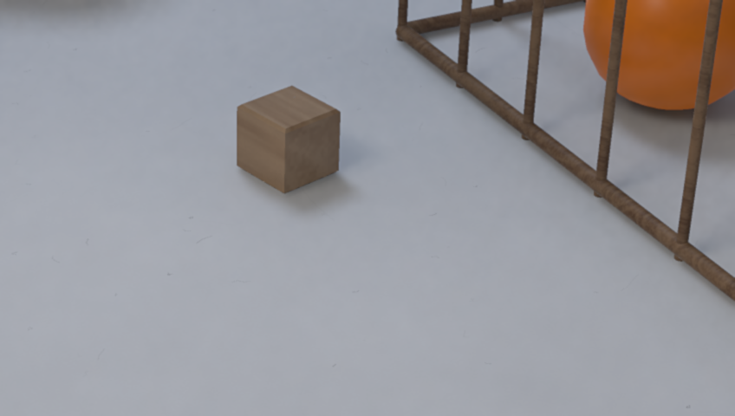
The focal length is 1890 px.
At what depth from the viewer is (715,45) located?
1.978 feet

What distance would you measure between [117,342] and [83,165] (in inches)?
4.55

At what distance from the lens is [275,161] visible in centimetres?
66.8

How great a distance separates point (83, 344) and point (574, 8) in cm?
32.2

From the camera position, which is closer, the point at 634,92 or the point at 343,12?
the point at 634,92

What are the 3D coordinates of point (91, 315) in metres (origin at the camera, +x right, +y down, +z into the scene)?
(-0.088, 0.034, 0.601)

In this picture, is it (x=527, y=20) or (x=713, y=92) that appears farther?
(x=527, y=20)

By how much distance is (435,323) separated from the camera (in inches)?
23.79

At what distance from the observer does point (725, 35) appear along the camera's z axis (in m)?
0.704

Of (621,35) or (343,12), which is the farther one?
(343,12)

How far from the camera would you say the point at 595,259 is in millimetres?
642

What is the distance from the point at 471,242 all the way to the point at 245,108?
3.74 inches

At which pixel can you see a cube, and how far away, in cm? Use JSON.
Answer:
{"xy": [288, 139], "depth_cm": 66.1}

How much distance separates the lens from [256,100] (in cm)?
67.7

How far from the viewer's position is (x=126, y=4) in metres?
0.808

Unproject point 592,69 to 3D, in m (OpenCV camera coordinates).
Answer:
(0.092, -0.056, 0.770)

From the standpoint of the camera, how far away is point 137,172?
68.2 centimetres

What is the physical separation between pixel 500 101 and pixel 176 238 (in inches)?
5.96
